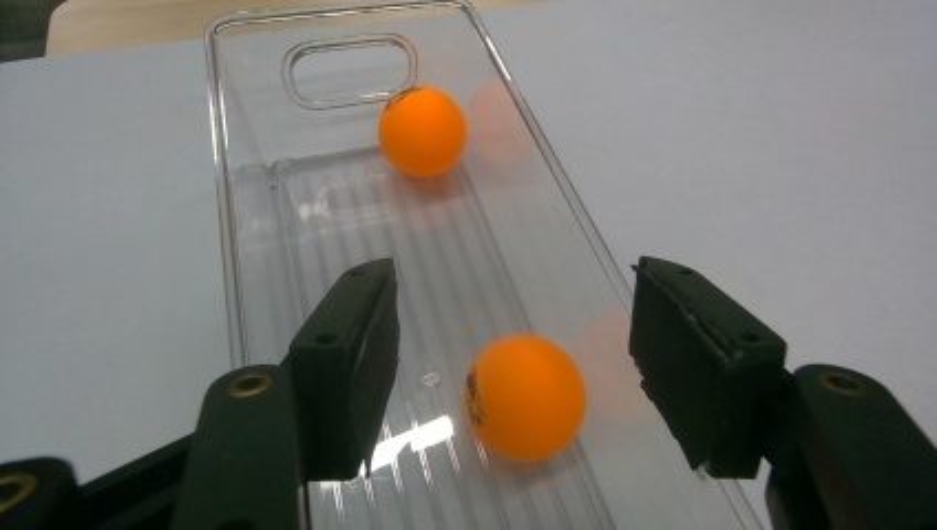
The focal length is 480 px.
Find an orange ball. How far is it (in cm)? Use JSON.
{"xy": [524, 385], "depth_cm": 14.7}
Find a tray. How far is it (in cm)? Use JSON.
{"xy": [487, 235], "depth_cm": 22.2}
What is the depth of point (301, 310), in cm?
19.4
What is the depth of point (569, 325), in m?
0.20
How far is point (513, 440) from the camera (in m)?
0.15
